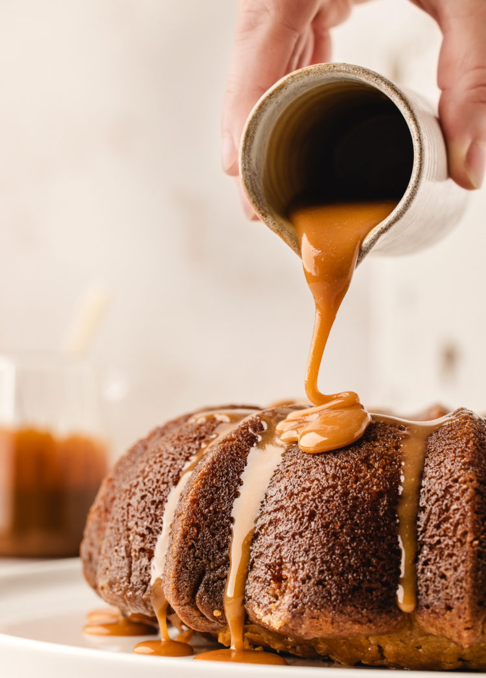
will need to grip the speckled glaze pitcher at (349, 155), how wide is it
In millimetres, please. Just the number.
74
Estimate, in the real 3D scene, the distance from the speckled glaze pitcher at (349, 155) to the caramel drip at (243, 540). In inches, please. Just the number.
6.6
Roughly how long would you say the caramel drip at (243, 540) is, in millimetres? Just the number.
84
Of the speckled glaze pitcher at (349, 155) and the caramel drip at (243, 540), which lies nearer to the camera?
caramel drip
